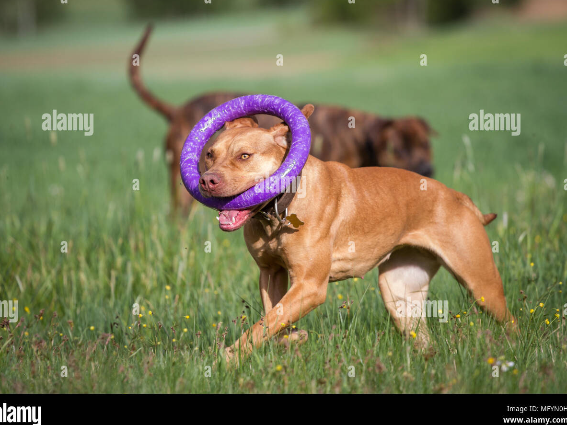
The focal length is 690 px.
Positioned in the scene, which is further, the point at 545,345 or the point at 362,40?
the point at 362,40

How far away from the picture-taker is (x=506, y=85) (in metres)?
21.9

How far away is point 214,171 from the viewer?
396 centimetres

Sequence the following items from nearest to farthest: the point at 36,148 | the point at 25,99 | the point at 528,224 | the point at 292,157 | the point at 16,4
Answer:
the point at 292,157, the point at 528,224, the point at 36,148, the point at 25,99, the point at 16,4

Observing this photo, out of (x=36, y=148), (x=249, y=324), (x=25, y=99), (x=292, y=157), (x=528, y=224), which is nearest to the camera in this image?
(x=292, y=157)

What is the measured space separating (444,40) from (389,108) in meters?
19.5

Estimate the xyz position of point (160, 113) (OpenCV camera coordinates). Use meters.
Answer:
(-1.49, -1.20, 8.43)

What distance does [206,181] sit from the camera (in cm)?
387

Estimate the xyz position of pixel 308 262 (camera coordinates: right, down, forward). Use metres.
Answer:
(0.15, 0.30, 4.17)

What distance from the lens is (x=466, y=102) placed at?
19033mm

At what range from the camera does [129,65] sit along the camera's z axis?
8432 millimetres

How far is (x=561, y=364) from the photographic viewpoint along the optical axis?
4.08m

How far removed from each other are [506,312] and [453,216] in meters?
0.80

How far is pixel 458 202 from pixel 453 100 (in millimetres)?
15348

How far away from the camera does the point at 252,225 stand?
431 centimetres

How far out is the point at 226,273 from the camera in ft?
19.7

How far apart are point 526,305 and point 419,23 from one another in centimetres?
3929

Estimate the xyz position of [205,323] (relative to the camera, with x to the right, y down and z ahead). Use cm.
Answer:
(-58, 82, 515)

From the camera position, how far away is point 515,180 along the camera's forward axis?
10.1 meters

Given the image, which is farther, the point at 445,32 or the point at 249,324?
the point at 445,32

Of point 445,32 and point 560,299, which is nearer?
point 560,299

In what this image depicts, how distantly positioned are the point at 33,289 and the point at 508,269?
159 inches

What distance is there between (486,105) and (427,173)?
11418 millimetres
